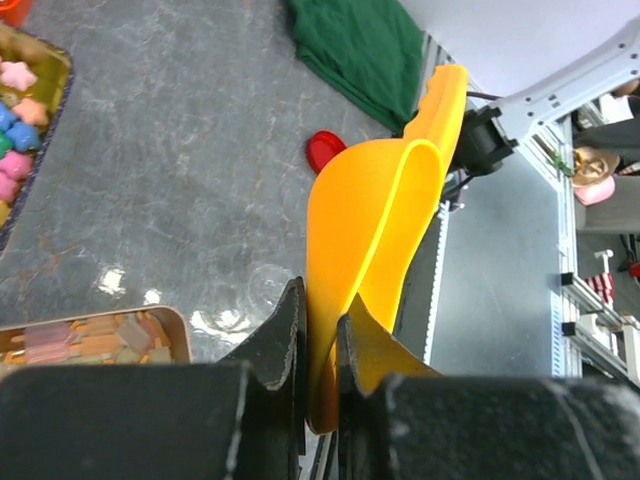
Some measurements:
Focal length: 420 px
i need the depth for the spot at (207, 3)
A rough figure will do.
0.49 metres.
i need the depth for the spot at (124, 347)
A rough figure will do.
0.34 metres.
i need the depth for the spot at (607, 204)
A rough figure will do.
2.09 metres.
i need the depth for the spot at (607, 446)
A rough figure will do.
0.03 metres.
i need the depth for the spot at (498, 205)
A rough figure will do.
0.80 metres.
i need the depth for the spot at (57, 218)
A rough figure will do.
0.34 metres.
